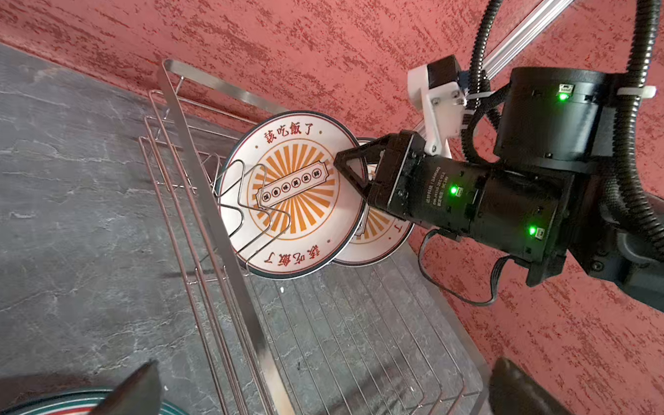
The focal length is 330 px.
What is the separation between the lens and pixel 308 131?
0.378 meters

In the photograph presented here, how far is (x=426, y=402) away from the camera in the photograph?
485 millimetres

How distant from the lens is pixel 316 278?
475mm

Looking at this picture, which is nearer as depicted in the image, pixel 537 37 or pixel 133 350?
pixel 133 350

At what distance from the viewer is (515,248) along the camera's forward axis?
228mm

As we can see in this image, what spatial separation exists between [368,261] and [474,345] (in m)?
0.433

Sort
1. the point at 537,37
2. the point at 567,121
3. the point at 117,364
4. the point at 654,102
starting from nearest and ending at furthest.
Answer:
1. the point at 567,121
2. the point at 117,364
3. the point at 654,102
4. the point at 537,37

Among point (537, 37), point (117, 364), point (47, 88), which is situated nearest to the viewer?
point (117, 364)

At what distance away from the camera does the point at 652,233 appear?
7.40 inches

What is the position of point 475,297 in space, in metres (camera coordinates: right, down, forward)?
(0.324, 0.189, 0.772)

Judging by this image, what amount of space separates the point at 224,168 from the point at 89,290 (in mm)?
171

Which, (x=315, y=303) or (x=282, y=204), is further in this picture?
(x=315, y=303)

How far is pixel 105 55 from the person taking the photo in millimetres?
412

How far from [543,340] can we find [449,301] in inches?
7.56

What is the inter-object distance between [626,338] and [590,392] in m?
0.111

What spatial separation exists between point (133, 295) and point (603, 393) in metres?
0.779

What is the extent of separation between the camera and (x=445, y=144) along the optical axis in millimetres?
317

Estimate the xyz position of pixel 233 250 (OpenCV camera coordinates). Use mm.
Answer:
(-68, 27, 228)

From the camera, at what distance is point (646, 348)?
596mm

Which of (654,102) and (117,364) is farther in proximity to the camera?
(654,102)

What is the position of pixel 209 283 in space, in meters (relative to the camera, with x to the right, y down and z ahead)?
(-0.126, 0.072, 0.342)

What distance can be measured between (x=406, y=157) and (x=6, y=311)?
0.297m

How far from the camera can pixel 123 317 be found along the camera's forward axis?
0.265 meters
